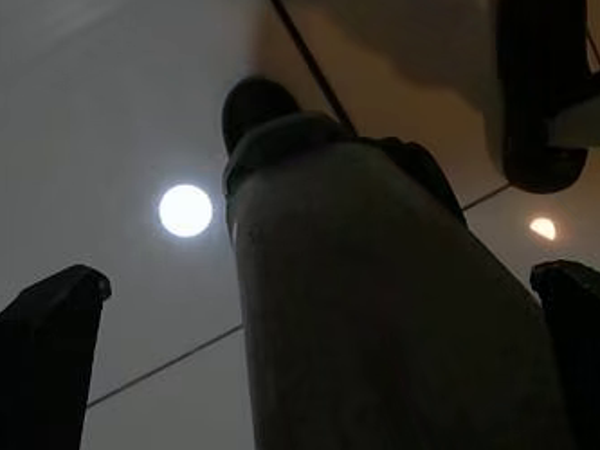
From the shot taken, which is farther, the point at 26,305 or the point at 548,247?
the point at 548,247

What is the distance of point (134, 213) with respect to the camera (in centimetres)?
61.6

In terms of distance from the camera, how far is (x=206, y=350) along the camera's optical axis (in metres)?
0.655

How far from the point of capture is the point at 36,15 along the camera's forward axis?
561mm

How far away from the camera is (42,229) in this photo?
0.615m

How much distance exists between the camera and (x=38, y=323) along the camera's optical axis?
8.9 centimetres

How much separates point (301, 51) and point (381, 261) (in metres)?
0.447

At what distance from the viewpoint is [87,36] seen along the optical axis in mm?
569

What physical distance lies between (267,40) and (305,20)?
0.111ft

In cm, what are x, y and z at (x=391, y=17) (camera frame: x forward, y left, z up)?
(58.2, -7.4, 16.8)

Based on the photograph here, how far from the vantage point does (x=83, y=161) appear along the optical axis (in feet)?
1.972

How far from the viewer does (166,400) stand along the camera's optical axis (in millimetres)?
663

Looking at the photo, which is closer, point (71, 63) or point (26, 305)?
point (26, 305)

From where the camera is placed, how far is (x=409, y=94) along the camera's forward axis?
0.599 meters

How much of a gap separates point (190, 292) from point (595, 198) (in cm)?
36.1

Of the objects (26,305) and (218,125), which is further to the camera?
(218,125)

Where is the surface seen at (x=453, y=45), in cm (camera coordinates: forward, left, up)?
(59.5, -12.5, 14.7)

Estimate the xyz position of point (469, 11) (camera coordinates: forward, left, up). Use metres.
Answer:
(0.588, -0.137, 0.173)

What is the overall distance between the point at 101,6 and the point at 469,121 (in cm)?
31.3

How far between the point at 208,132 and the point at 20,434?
0.529m

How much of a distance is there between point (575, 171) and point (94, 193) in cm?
39.6
